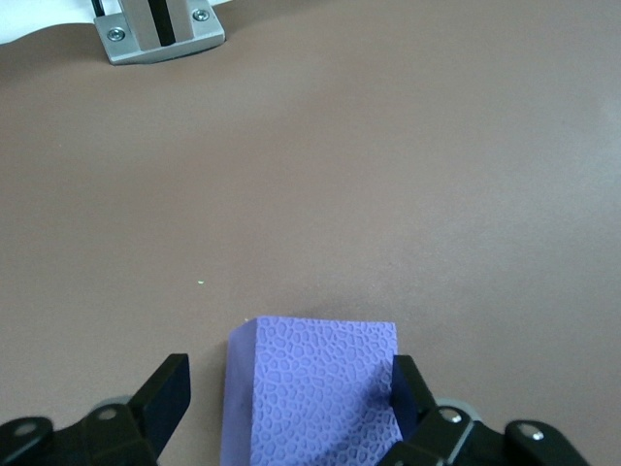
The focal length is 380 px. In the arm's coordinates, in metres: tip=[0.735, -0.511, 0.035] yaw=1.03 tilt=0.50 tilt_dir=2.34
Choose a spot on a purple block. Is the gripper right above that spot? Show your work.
Purple block: at (307, 385)
Spot straight below the gripper: (289, 379)
Gap right in the image ≈ 0.005 m
Gap up in the image ≈ -0.003 m
Image right, in the arm's axes = (cos(yaw), sin(yaw)) = (cos(1.03), sin(1.03)) = (0.515, 0.857)
Image up, in the arm's axes = (-sin(yaw), cos(yaw)) = (-0.857, 0.515)
Move = gap right * image right + gap up * image up = 0.005 * (0.515, 0.857) + (-0.003) * (-0.857, 0.515) = (0.005, 0.003) m
New position = tip + move = (0.735, -0.511) + (0.005, 0.003) = (0.740, -0.508) m
Length of the move = sqrt(0.005^2 + 0.003^2) = 0.006 m
Lined up (within 0.02 m)? 0.006 < 0.02, so yes
